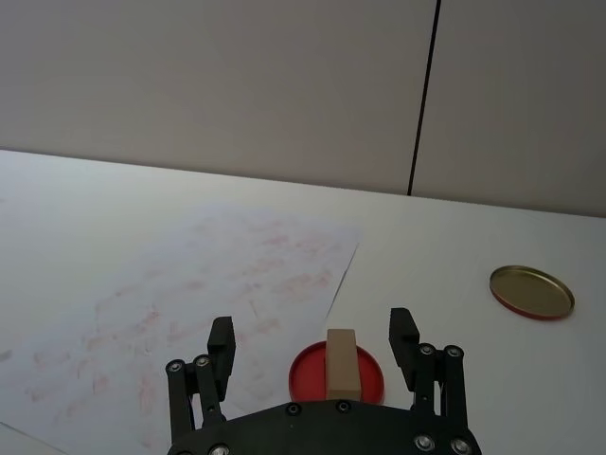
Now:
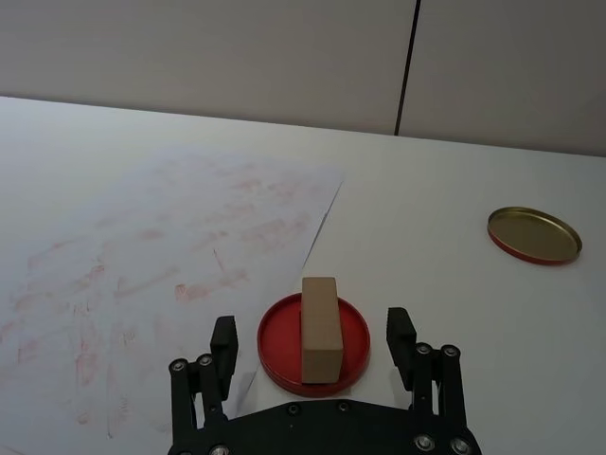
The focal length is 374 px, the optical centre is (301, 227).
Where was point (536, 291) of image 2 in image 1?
[532, 344]
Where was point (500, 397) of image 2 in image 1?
[496, 438]
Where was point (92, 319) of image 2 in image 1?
[150, 359]
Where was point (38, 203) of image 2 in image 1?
[99, 255]
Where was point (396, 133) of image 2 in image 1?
[409, 192]
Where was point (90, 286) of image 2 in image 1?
[147, 330]
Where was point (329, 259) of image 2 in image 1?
[348, 310]
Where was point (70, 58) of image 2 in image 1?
[125, 126]
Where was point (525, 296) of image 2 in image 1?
[521, 348]
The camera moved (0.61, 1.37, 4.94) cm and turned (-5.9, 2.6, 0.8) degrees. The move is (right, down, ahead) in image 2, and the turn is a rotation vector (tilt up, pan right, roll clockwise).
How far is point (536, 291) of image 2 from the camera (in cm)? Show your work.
In image 1: (532, 344)
Lens distortion: small
Without the rotation = (532, 344) rotated by (5.9, -2.6, -0.8) degrees = (505, 298)
Disparity in x = 505 − 536 = -31 px
Pixels from centre = 505 − 301 = 204 px
Depth = (focal length × move right − pixels from centre × move ahead) / disparity = (374 × 0.61 − 204 × 4.94) / (-31) = (228.14 − 1007.76) / (-31) = -779.62 / (-31) = 25.1 cm
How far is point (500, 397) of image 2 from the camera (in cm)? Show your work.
In image 1: (496, 438)
Lens distortion: small
Without the rotation = (496, 438) rotated by (5.9, -2.6, -0.8) degrees = (468, 384)
Disparity in x = 468 − 500 = -32 px
Pixels from centre = 468 − 301 = 167 px
Depth = (focal length × move right − pixels from centre × move ahead) / disparity = (374 × 0.61 − 167 × 4.94) / (-32) = (228.14 − 824.98) / (-32) = -596.84 / (-32) = 18.7 cm
